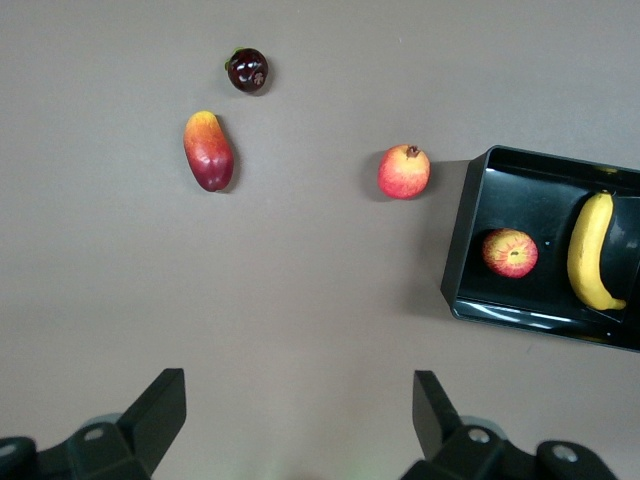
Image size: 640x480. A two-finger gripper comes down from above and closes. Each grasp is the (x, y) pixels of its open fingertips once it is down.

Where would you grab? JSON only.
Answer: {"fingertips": [[493, 278], [518, 224]]}

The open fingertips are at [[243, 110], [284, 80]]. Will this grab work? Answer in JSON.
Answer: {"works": false, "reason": "slips"}

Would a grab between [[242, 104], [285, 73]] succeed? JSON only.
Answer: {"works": false, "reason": "slips"}

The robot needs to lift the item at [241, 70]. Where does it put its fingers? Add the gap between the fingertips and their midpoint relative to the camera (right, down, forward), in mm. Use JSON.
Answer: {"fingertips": [[231, 91], [271, 55]], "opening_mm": 82, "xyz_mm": [-110, -261, 589]}

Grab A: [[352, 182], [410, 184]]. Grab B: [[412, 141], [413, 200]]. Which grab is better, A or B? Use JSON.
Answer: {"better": "B", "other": "finger_hits_object"}

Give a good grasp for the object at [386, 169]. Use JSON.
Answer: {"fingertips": [[395, 141], [410, 201]]}

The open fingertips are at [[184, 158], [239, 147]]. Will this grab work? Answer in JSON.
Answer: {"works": true}

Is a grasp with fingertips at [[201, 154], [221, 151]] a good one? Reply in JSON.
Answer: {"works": false, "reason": "too_narrow"}

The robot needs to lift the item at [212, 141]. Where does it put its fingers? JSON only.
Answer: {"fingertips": [[186, 161], [235, 143]]}

